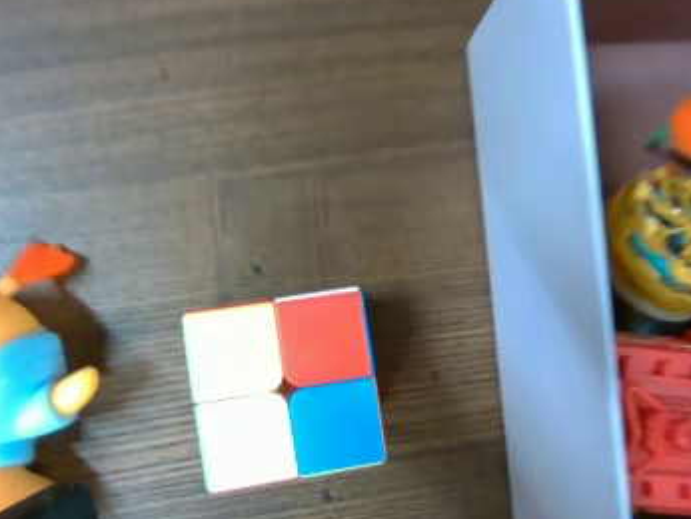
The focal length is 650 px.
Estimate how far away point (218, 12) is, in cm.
23.1
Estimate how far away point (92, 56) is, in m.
0.224
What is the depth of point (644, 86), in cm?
24.9
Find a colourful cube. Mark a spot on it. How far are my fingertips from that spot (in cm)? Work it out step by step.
Where the fingertips would meet: pixel (404, 515), depth ≈ 9.5 cm
Colourful cube: pixel (278, 352), depth ≈ 18.0 cm
Ahead = object depth - fingertip depth = 18.0 - 9.5 = 8.5 cm
Right of the fingertips ≈ -3.6 cm
Down from the fingertips ≈ -1.5 cm
Distance = √(ahead² + right² + down²) = √(8.5² + (-3.6)² + (-1.5)²) = 9.4 cm
